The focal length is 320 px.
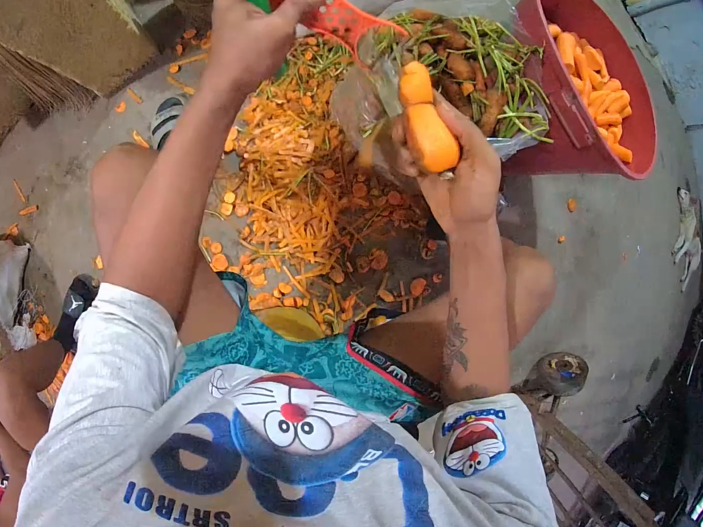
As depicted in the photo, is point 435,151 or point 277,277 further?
point 277,277

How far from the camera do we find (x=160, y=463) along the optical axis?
0.472ft

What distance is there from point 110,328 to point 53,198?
2.815ft

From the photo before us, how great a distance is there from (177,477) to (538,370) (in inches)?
47.76

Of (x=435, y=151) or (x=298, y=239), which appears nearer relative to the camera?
(x=435, y=151)

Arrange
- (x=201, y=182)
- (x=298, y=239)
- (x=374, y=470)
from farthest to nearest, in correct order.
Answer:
(x=298, y=239) → (x=201, y=182) → (x=374, y=470)

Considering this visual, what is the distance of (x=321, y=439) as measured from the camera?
0.245m

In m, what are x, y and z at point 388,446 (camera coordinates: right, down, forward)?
(0.038, 0.158, 0.242)

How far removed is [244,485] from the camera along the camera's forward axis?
0.567ft

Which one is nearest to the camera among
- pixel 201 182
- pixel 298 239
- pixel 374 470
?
pixel 374 470

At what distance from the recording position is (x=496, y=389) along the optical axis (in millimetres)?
322

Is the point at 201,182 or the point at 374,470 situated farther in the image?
the point at 201,182

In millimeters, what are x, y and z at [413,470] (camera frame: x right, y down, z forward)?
(59, 171, 222)

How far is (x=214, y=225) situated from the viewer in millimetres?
769

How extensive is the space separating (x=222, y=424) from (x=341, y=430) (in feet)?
0.349

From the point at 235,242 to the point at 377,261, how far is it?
386 millimetres

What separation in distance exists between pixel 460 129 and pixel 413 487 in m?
0.291

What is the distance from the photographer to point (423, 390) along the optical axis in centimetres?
40.8

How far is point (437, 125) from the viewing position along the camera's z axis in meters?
0.239

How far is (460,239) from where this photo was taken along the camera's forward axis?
11.54 inches

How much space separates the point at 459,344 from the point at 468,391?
0.202 ft

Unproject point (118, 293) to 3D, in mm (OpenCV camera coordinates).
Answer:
(-201, 26, 221)

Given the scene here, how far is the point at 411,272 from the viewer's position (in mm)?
897
